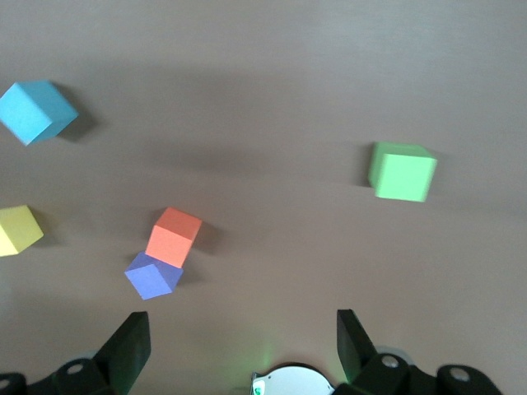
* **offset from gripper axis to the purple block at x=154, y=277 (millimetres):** left 167; down 110
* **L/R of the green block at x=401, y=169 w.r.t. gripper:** right
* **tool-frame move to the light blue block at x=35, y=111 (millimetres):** left 291; up 145; forward 275
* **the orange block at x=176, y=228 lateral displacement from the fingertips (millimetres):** left 122
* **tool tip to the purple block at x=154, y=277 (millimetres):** 399
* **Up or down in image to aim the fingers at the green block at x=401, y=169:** up
